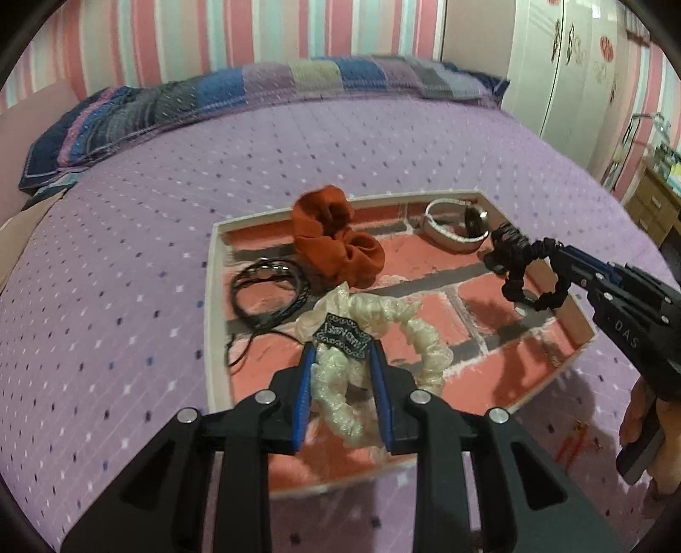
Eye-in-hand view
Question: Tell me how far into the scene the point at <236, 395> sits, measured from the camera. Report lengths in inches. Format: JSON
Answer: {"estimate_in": 6.5}

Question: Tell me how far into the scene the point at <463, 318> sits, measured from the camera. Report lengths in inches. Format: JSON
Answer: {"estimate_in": 8.4}

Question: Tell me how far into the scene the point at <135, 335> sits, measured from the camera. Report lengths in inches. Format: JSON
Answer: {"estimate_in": 7.5}

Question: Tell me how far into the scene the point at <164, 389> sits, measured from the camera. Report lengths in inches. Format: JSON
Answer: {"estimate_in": 6.4}

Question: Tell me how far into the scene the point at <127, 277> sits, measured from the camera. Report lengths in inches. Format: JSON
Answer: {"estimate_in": 9.3}

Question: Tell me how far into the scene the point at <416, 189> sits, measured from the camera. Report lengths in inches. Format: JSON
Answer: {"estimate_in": 13.7}

